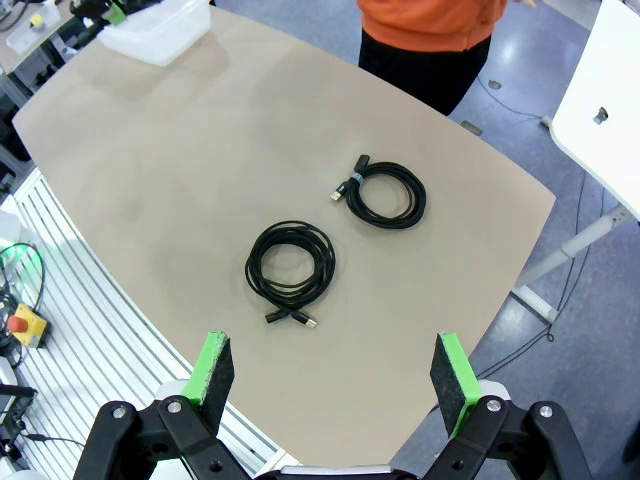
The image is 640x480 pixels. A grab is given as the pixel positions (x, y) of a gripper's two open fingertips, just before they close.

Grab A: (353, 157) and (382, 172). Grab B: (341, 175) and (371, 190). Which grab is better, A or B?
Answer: B

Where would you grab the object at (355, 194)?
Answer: [[363, 237], [378, 205]]

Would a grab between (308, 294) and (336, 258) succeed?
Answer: No

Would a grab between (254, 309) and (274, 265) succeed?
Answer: Yes

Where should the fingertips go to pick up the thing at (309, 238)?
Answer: [[290, 277], [329, 293]]

